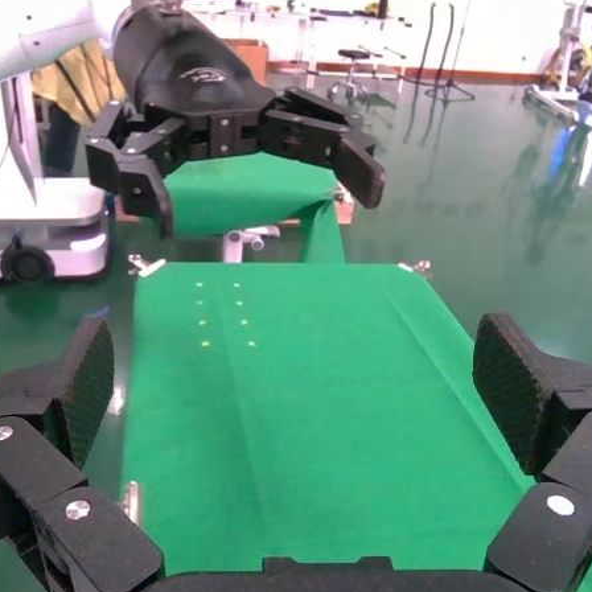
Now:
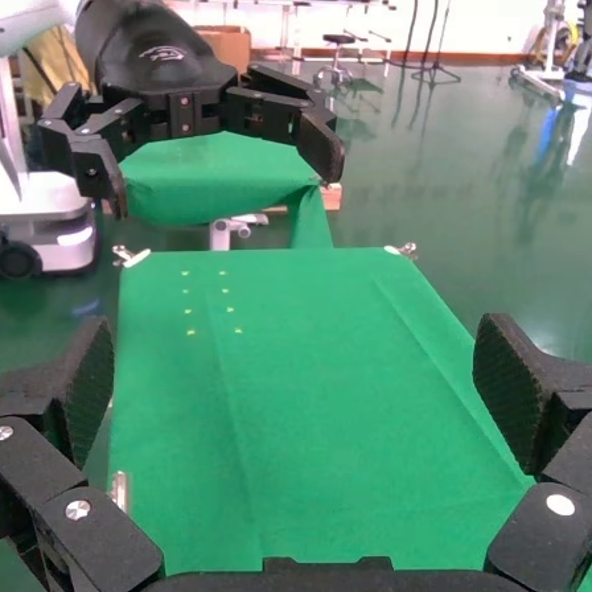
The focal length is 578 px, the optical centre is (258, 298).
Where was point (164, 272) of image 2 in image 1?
[179, 283]
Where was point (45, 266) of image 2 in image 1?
[57, 271]
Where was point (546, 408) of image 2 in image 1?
on the gripper
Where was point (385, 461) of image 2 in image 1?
[395, 479]
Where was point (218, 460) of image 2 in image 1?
[229, 472]
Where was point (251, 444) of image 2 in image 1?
[262, 457]
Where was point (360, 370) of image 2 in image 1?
[371, 386]
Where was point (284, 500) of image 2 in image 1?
[294, 514]
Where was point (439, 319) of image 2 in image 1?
[451, 337]
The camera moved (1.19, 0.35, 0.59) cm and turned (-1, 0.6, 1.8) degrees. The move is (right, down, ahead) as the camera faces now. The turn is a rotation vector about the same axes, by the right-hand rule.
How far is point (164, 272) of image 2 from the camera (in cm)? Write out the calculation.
Same point in image 1: (179, 283)
Lens distortion: small
Corrected for the turn = (179, 283) rotated by (1, -0.6, -1.8) degrees = (172, 275)
Disparity in x = 172 - 164 = 8 px, too small to triangulate
Estimated depth ≈ 101.2 cm
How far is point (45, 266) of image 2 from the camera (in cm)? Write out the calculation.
Same point in image 1: (57, 271)
Lens distortion: small
Corrected for the turn = (57, 271) rotated by (1, -0.6, -1.8) degrees = (49, 267)
Disparity in x = 49 - 45 = 4 px, too small to triangulate
Estimated depth ≈ 187.6 cm
